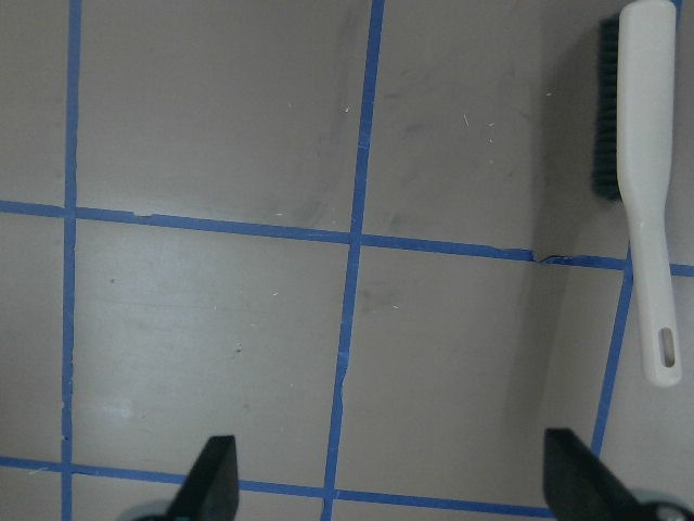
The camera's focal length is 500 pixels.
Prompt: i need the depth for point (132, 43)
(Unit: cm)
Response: It's about 40.5 cm away.

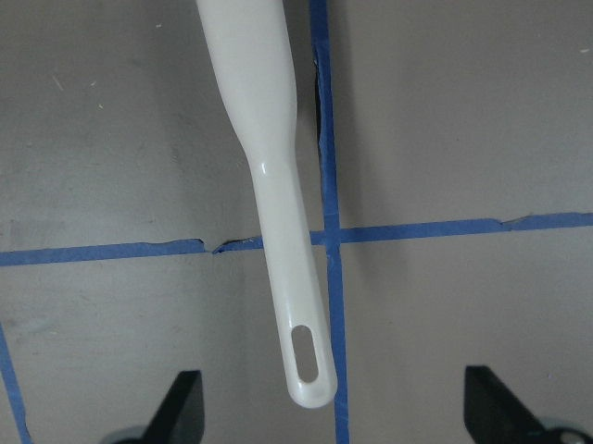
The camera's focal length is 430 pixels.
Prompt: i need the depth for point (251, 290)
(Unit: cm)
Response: It's about 29.0 cm away.

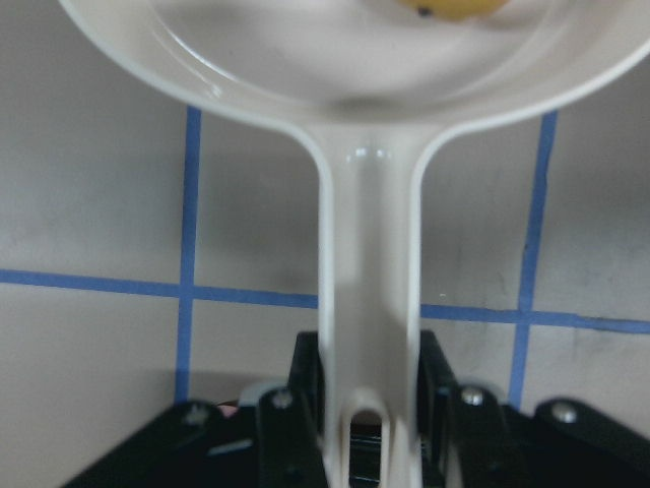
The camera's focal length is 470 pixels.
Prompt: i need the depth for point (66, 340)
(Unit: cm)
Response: It's about 36.4 cm away.

